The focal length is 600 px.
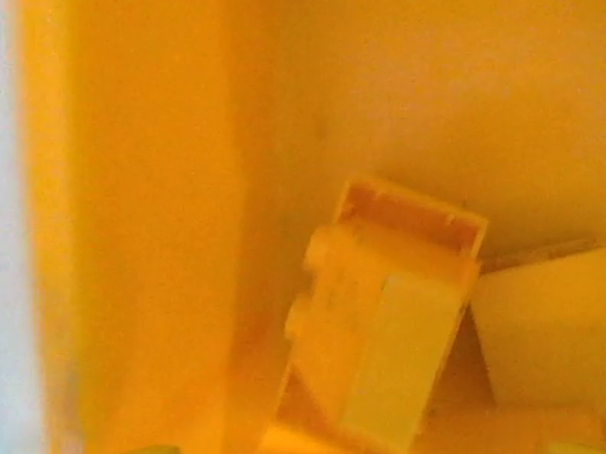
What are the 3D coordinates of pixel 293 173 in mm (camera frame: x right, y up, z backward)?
(-2, 14, -156)

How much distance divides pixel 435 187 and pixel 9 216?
94mm

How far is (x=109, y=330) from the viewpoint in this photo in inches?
3.87

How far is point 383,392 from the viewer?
0.11 m

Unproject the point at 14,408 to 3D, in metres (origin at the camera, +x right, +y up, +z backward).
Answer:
(-0.046, -0.029, -0.099)

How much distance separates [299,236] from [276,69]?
0.139 feet

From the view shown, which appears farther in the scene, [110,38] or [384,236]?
[384,236]

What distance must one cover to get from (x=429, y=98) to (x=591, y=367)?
0.07 meters

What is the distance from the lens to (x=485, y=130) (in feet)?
0.46

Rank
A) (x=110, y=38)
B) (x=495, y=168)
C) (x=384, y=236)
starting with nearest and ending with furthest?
1. (x=110, y=38)
2. (x=384, y=236)
3. (x=495, y=168)

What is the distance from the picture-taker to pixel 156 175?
0.11 metres

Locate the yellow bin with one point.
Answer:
[127, 188]

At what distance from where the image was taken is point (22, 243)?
0.304ft

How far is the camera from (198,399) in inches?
4.93

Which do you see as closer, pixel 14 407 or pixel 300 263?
pixel 14 407

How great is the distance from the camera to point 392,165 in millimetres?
149

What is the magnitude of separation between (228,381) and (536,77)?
9.9 cm

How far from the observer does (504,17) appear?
13.6 cm
